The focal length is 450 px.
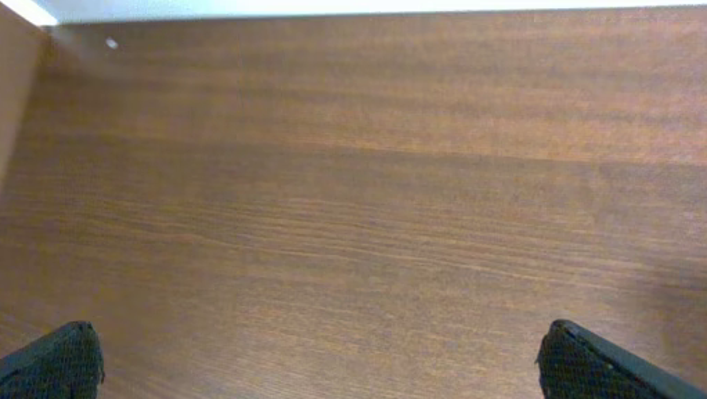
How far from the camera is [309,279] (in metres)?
0.41

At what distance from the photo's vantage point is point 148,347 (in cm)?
42.1

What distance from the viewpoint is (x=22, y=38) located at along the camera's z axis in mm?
513

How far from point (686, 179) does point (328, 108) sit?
31.0cm

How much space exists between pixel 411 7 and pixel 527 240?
0.25m

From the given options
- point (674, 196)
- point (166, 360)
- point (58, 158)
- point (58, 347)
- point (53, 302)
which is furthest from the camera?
point (58, 158)

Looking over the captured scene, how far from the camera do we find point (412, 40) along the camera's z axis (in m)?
0.45

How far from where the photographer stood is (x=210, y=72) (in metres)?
0.48

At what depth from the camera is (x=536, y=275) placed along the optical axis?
14.85 inches

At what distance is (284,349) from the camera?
0.40 metres

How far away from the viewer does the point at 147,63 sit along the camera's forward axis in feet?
1.64

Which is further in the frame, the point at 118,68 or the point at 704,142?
the point at 118,68

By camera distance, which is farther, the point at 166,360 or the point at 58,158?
the point at 58,158

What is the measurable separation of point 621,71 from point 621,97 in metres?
0.03

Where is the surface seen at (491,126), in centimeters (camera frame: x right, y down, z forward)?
(12.4, -6.6, 41.2)

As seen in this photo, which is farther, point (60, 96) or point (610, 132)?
point (60, 96)

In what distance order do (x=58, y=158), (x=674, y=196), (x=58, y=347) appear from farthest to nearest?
(x=58, y=158) → (x=674, y=196) → (x=58, y=347)

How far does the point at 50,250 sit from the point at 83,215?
52 mm

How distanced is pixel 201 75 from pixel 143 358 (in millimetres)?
296

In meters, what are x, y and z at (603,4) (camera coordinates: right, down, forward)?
(0.230, -0.179, 0.419)

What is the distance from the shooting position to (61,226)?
471 mm

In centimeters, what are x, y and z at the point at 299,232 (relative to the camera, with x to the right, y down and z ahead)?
(-5.1, 3.0, 42.1)

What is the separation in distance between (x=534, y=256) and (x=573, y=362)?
312mm
